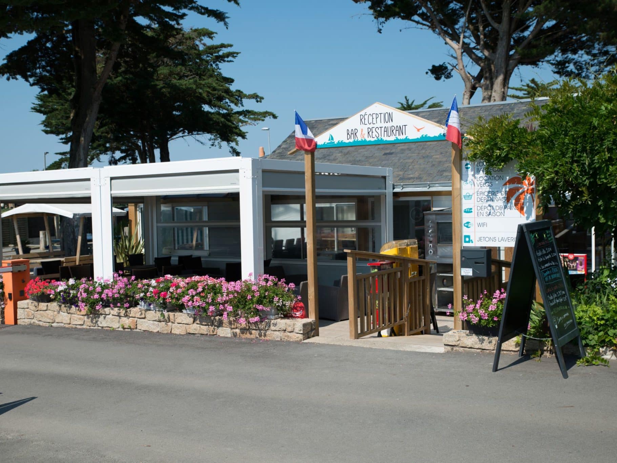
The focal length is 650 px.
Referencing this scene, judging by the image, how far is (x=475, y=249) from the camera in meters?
7.30

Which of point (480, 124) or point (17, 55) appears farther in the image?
point (17, 55)

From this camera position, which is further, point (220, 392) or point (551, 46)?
point (551, 46)

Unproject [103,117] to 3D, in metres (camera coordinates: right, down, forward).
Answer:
(-9.57, -5.34, 30.40)

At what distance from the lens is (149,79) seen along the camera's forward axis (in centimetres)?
2995

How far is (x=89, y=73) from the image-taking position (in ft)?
68.8

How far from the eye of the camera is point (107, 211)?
1062 centimetres

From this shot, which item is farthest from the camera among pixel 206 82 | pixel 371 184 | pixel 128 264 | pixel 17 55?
pixel 206 82

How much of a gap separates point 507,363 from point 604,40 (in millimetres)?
18249

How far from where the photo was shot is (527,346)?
701 centimetres

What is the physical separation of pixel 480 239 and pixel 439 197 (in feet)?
19.1

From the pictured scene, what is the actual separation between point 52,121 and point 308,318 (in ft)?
95.5

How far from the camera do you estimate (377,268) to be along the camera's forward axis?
9821mm

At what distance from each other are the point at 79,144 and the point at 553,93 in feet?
55.7

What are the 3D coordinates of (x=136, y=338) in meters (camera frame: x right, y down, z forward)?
(-2.40, 1.49, 9.05)

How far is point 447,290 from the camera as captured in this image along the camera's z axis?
455 inches

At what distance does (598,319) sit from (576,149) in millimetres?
1739

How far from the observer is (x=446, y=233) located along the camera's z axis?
453 inches

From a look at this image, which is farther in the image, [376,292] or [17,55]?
[17,55]

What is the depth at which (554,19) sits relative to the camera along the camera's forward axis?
880 inches

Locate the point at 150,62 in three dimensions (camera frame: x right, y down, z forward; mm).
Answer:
(-6238, -6657, 25673)

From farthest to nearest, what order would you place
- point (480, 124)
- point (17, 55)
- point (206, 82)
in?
point (206, 82), point (17, 55), point (480, 124)

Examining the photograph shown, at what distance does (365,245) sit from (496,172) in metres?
6.15
